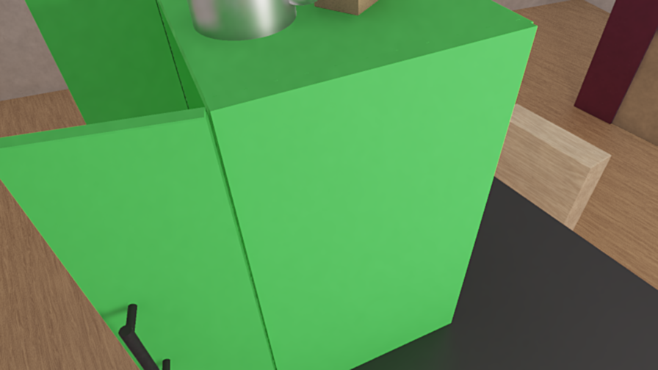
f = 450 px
- What is the depth value of the spot at pixel (453, 294)? Reply in plain English.
- From the viewpoint of this photo, the spot at pixel (453, 294) is 62.6 cm away.
- i need the depth for the spot at pixel (322, 345)
Reply in plain English.
- Along the camera's viewing axis, the spot at pixel (322, 345) is 55.9 cm out.
- Measure the spot at pixel (460, 131) to the spot at pixel (458, 317), straight line. Reply in plain English.
- A string stretched from the spot at pixel (460, 131) to the spot at pixel (458, 317) would measure 38.9 cm.
- Could you work out the distance between the spot at pixel (374, 349) and the spot at pixel (453, 294)? Reply in plain English.
- The spot at pixel (374, 349) and the spot at pixel (453, 294) sit about 13.5 cm from each other.
- What is the distance between the camera and the spot at pixel (458, 317)? Reply in plain English.
- The spot at pixel (458, 317) is at a depth of 69.2 cm.
